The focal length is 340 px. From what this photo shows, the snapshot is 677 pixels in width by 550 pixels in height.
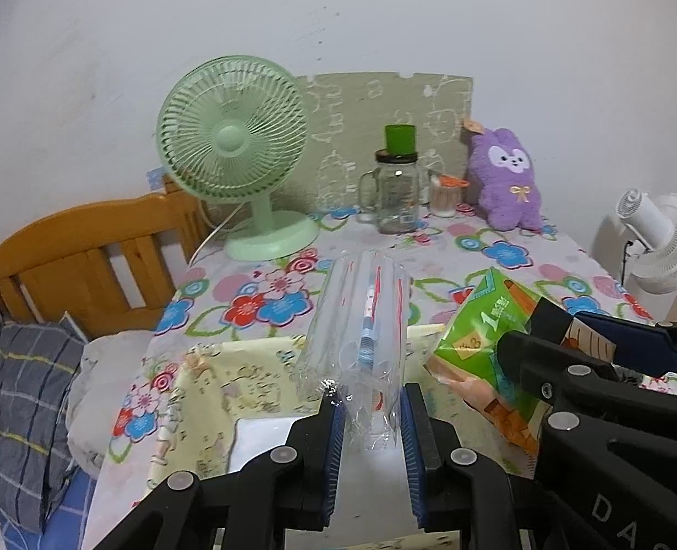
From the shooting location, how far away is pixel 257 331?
399 mm

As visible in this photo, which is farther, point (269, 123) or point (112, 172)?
point (112, 172)

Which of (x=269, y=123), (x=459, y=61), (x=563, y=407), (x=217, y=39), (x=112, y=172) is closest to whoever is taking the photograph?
(x=563, y=407)

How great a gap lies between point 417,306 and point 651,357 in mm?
330

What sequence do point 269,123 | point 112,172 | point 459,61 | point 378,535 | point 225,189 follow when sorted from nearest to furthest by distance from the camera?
point 378,535, point 269,123, point 225,189, point 459,61, point 112,172

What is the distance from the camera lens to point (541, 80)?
1.819 feet

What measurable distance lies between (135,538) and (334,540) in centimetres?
19.8

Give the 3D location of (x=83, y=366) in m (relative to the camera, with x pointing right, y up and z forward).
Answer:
(-0.563, -0.181, 0.567)

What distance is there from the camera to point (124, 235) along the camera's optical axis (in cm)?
65.5

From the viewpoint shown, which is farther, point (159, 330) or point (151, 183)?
point (151, 183)

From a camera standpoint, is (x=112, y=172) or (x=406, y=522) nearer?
(x=406, y=522)

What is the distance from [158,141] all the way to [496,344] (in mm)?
472

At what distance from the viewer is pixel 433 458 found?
2.70 inches

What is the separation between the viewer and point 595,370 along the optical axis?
72mm

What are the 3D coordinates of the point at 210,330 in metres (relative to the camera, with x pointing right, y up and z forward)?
(-0.164, -0.068, 0.408)

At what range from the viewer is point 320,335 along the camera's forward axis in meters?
0.123

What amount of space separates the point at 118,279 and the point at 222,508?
0.866 m

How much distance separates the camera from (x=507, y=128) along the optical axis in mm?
620

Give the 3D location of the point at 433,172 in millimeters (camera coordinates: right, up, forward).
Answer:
(196, 219, 674)

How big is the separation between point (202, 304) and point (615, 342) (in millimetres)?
473

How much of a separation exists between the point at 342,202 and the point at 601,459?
69.0cm

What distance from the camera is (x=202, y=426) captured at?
215 millimetres

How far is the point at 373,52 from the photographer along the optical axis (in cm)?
54.0
